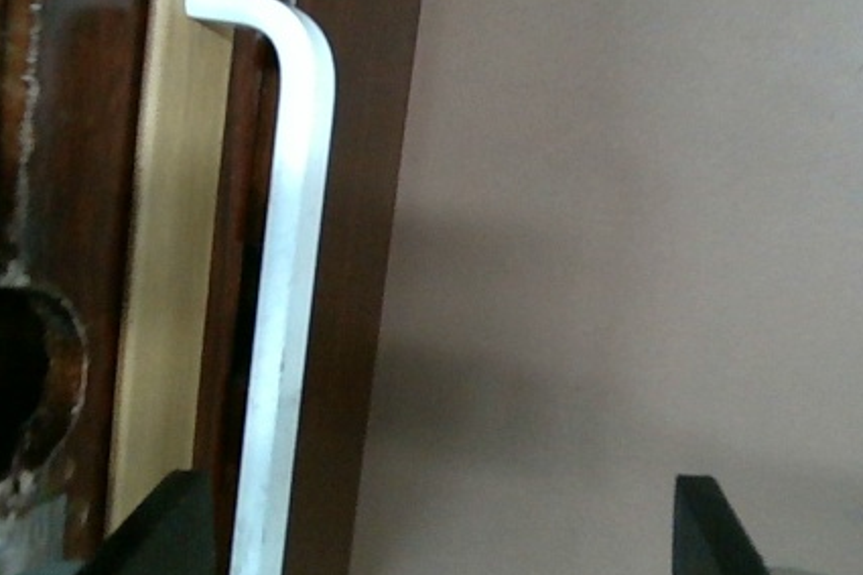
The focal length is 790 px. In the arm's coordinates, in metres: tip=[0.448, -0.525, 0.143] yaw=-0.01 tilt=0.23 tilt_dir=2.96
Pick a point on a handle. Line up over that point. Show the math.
Handle: at (281, 332)
Where the gripper would land: (554, 355)
Error right in the image ≈ -0.036 m
Error up in the image ≈ 0.038 m
Image right, in the arm's axes = (cos(yaw), sin(yaw)) = (cos(-0.01), sin(-0.01)) = (1.000, -0.010)
Image up, in the arm's axes = (-sin(yaw), cos(yaw)) = (0.010, 1.000)
Move = error right × image right + error up × image up = -0.036 × (1.000, -0.010) + 0.038 × (0.010, 1.000) = (-0.036, 0.038) m
Target = tip + move = (0.448, -0.525) + (-0.036, 0.038) = (0.412, -0.487) m
Distance to move = √((-0.036)² + 0.038²) = 0.052 m
Already lined up (within 0.02 m)? 0.052 ≥ 0.02, so no
